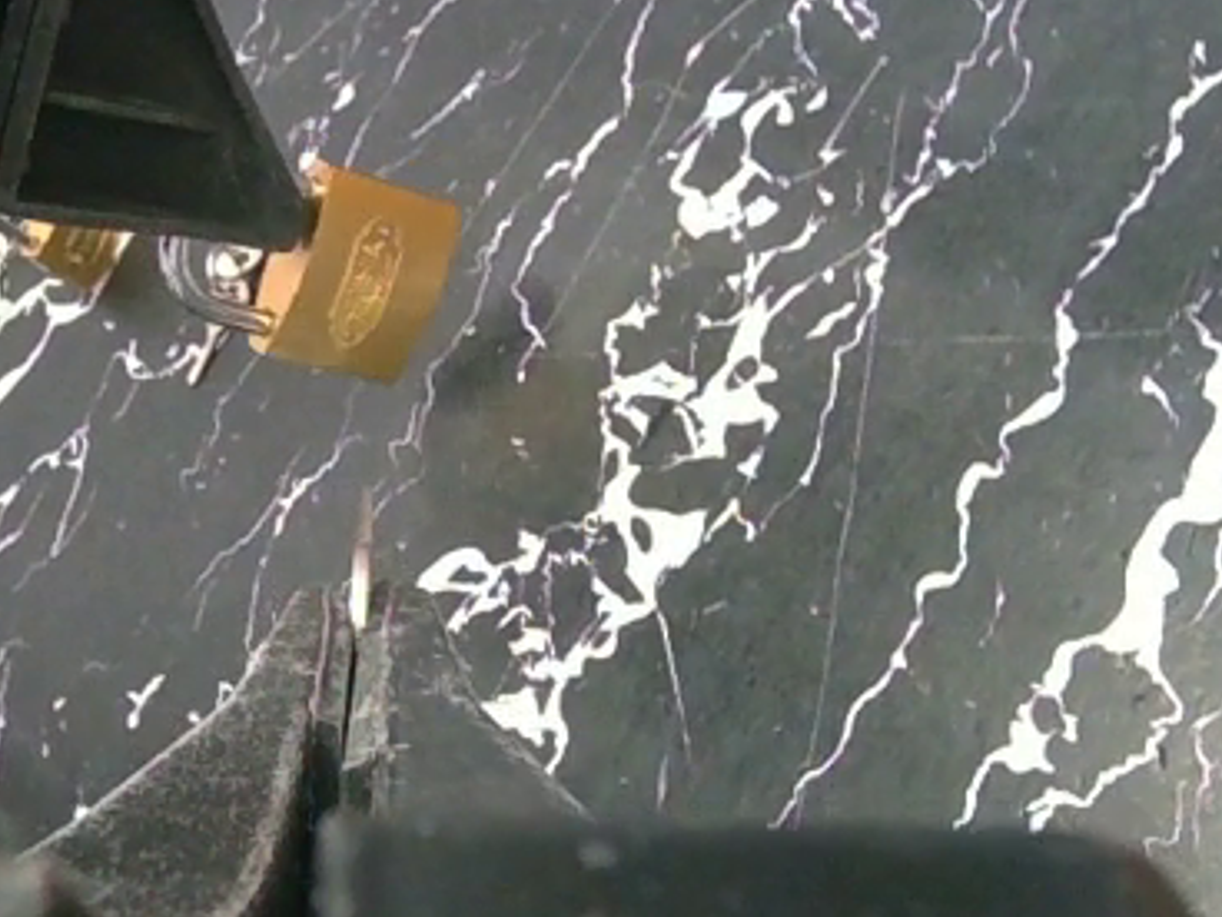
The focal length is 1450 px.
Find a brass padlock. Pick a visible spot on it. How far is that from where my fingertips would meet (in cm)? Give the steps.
Where the fingertips would meet: pixel (361, 617), depth ≈ 14.9 cm
Brass padlock: pixel (350, 290), depth ≈ 34.4 cm
Ahead = object depth − fingertip depth = 34.4 − 14.9 = 19.5 cm
Right of the fingertips ≈ -1.3 cm
Down from the fingertips ≈ -5.5 cm
Distance = √(ahead² + right² + down²) = √(19.5² + (-1.3)² + (-5.5)²) = 20.3 cm
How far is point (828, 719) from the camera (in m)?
0.289
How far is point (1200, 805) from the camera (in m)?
0.249
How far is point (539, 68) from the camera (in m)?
0.394
